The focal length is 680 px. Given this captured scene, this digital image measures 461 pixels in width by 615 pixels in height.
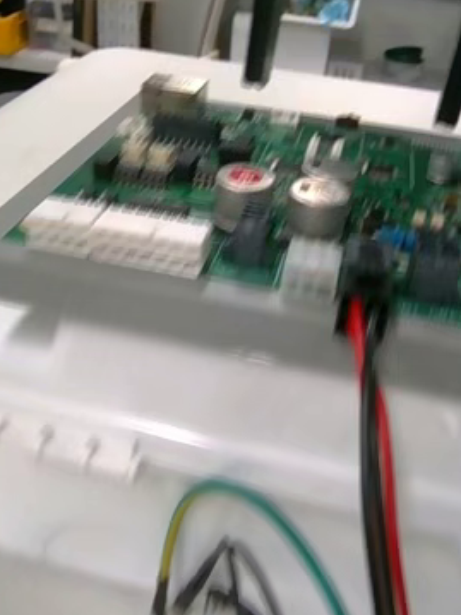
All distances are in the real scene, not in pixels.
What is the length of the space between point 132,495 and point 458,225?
0.461 feet

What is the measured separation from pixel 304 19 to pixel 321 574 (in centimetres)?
229.9

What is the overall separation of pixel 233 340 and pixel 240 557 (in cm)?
9.5

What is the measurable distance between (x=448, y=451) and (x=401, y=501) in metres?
0.023

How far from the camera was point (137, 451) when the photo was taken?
0.687 feet

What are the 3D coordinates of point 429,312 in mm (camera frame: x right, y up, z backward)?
(51, -1, -173)

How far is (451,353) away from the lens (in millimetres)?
164

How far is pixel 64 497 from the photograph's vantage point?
24.4 cm

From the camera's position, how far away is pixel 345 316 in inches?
6.61

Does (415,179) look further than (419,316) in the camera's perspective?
Yes

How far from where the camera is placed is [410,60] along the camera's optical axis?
8.173 feet

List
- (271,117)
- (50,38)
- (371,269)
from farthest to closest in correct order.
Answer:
(50,38) → (271,117) → (371,269)

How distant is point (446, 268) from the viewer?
0.568 feet

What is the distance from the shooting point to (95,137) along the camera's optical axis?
0.262 m

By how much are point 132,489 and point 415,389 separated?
0.106m

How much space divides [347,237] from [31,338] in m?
0.100

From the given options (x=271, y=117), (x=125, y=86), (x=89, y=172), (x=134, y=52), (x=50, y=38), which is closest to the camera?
(x=89, y=172)

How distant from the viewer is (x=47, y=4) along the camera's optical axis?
2.511 m

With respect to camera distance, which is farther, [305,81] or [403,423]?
[305,81]

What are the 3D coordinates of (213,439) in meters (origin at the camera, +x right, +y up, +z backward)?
(-0.005, -0.039, -0.200)

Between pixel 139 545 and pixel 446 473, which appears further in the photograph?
pixel 139 545

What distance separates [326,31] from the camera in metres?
2.272

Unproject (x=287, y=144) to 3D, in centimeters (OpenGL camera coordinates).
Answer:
(2.3, 6.5, -26.7)
